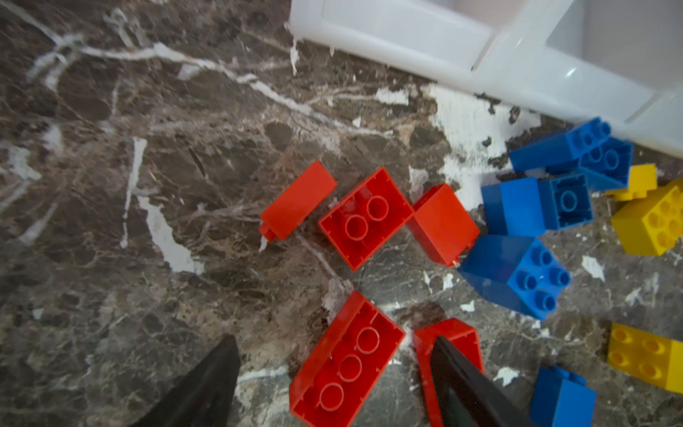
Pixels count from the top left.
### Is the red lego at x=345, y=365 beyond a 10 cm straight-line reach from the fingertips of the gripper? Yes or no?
no

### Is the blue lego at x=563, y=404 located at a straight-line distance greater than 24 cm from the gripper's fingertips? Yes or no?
no

